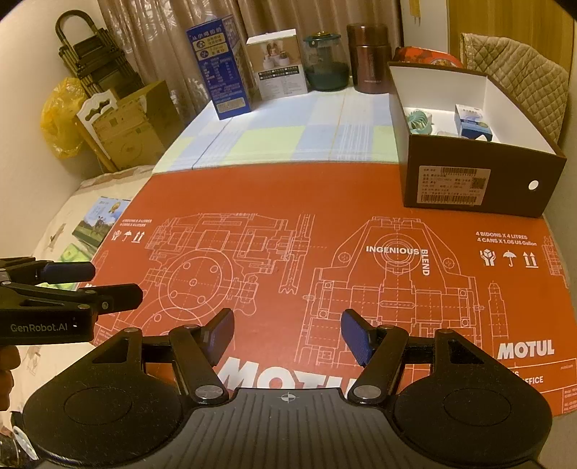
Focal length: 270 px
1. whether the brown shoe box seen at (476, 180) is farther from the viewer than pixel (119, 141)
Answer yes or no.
no
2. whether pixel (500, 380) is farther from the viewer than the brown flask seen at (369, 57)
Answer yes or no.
no
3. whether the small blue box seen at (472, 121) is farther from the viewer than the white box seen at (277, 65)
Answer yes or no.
no
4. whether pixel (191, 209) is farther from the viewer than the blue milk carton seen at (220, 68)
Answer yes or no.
no
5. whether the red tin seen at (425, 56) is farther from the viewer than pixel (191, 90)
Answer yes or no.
no
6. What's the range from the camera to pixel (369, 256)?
32.0 cm
